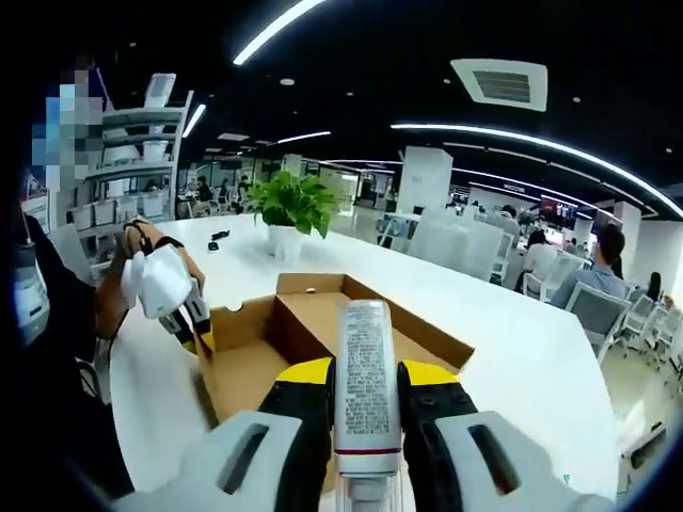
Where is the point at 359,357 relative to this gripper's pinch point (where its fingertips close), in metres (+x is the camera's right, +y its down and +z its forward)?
(-0.010, -0.008, -0.026)

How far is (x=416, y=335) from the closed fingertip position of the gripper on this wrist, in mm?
246

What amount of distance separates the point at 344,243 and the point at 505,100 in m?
2.59

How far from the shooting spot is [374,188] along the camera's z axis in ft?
16.94

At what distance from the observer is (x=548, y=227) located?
7.342 ft

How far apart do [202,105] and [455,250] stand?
4.44 meters

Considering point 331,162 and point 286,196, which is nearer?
point 286,196

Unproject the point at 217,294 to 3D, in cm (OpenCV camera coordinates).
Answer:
(-37.0, 9.2, 50.7)

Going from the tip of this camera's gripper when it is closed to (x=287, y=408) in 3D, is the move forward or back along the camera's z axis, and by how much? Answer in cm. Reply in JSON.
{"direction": "back", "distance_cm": 6.0}

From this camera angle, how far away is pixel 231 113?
3328 millimetres

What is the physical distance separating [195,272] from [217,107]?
15.380 ft

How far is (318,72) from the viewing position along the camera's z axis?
2192mm

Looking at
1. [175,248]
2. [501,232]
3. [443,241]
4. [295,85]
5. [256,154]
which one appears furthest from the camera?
[256,154]

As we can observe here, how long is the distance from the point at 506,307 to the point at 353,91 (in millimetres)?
3430

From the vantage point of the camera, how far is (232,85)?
2.34 metres

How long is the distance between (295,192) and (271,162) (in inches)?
202.41

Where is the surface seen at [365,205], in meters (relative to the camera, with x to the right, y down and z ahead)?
(0.195, -1.309, 5.287)

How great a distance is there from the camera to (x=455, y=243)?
1.04m

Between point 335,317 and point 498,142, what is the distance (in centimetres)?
492.1

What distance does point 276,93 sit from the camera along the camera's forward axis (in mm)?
2782

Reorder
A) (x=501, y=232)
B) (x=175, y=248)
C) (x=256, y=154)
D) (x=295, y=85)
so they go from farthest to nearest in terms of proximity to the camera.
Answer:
(x=256, y=154)
(x=295, y=85)
(x=501, y=232)
(x=175, y=248)

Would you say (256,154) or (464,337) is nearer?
(464,337)

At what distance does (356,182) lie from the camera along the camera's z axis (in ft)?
16.80

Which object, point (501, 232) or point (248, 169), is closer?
point (501, 232)

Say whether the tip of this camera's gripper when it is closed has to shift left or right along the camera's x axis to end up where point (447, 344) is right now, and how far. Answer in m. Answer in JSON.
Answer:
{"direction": "right", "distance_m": 0.127}

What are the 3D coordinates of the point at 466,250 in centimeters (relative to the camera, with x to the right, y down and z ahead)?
(53.3, -4.8, 100.7)

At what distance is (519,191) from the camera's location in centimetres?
394.0
